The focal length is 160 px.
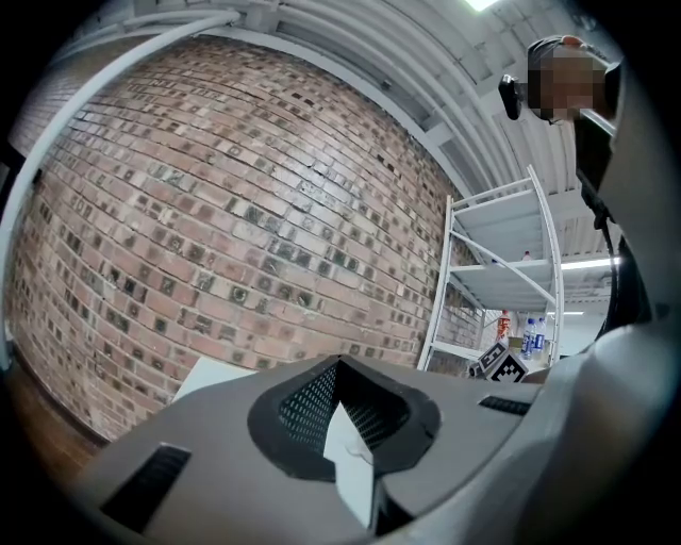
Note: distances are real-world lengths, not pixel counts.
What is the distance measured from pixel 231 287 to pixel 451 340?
1.343m

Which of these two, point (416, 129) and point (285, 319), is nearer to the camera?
point (285, 319)

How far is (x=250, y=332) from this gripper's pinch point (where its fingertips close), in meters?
0.452

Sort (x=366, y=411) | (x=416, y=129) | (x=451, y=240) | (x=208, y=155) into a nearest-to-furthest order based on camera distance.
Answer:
1. (x=366, y=411)
2. (x=208, y=155)
3. (x=451, y=240)
4. (x=416, y=129)

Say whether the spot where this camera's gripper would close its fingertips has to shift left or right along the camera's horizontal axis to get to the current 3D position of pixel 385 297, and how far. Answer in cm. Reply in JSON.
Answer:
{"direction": "right", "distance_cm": 18.8}

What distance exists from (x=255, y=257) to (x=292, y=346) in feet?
1.021

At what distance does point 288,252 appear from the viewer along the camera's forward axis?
510 mm

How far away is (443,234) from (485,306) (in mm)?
867

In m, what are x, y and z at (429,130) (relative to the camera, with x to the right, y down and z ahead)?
(0.780, -1.234, 1.046)

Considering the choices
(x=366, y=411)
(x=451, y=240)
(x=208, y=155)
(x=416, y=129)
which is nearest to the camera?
(x=366, y=411)

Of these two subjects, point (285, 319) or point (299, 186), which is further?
point (299, 186)

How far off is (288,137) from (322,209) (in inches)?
13.66

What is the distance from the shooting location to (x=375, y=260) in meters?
0.672

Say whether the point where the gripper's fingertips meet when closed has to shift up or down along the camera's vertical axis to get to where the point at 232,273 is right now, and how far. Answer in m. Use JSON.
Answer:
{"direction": "up", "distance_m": 0.043}

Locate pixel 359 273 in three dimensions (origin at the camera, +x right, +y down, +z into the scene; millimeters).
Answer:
(71, 14, 630)

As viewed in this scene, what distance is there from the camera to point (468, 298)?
1.087 metres

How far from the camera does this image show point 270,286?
47.5cm

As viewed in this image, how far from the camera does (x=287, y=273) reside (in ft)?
1.651

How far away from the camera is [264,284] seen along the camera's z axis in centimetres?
46.6

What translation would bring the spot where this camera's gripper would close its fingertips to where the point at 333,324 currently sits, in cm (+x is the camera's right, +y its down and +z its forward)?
(-3.5, 14.4, 45.3)

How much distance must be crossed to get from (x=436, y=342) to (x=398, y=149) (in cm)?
115.2

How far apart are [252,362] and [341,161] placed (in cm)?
84.7

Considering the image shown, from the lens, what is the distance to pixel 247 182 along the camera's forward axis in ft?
1.498

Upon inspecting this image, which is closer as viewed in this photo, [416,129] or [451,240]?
[451,240]

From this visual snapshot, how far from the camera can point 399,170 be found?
0.816 m

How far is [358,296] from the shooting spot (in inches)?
24.40

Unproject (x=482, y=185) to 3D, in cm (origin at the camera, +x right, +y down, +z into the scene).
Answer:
(151.3, -89.9, 126.9)
